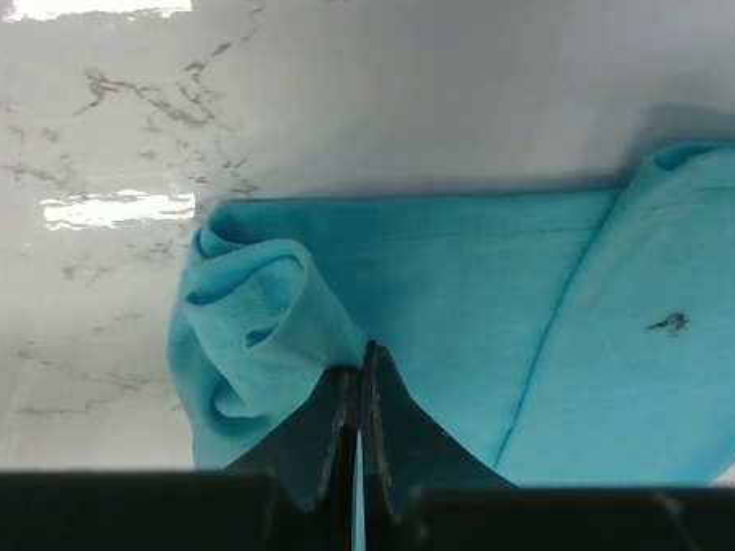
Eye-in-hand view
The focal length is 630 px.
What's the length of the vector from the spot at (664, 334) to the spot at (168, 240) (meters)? 0.152
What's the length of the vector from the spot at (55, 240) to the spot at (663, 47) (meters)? 0.141
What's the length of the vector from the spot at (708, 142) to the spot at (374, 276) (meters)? 0.085
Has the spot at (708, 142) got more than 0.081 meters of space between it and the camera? yep
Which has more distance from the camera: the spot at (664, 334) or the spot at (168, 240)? spot at (664, 334)
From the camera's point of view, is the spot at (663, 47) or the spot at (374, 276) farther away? spot at (374, 276)
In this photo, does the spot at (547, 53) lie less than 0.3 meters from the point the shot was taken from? yep
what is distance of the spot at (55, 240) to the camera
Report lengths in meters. 0.148
